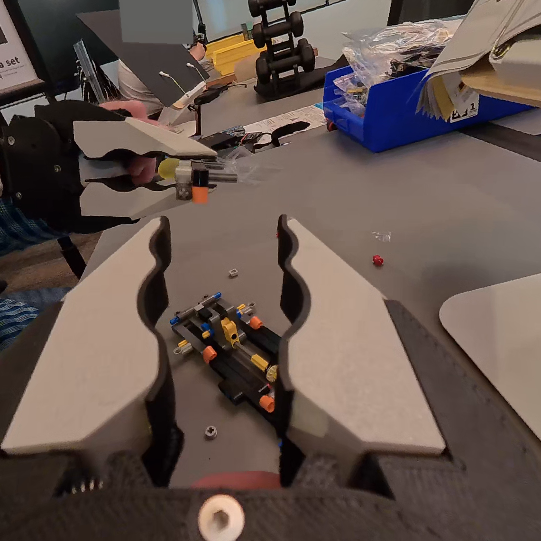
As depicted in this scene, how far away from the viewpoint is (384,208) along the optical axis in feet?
1.517

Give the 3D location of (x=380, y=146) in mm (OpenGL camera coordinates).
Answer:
(163, 192, -597)

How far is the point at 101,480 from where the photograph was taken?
0.064 meters

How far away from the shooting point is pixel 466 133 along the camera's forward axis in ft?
1.940

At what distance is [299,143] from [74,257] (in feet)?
1.793

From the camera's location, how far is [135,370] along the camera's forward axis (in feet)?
0.239

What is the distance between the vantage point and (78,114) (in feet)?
0.799

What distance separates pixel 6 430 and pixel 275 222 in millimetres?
442

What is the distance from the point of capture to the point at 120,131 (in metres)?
0.242

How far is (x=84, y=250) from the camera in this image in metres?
2.133

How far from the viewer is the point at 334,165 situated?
0.609 metres

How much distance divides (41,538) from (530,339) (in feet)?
0.984

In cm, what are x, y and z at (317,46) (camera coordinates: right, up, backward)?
(56.7, 285.5, -481.1)

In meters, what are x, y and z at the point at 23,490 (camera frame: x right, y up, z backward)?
(-0.036, -0.032, -0.053)

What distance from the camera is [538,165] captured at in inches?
18.41
